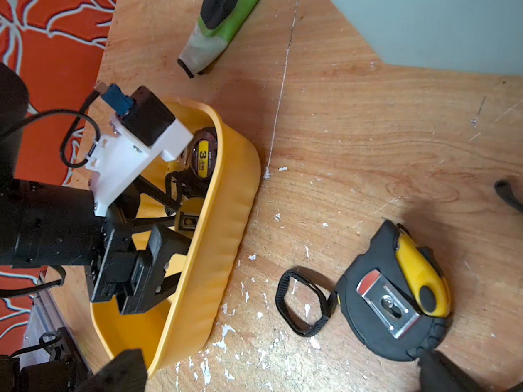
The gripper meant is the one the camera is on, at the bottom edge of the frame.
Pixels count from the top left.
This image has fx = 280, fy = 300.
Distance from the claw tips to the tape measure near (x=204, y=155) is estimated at 0.222 meters.
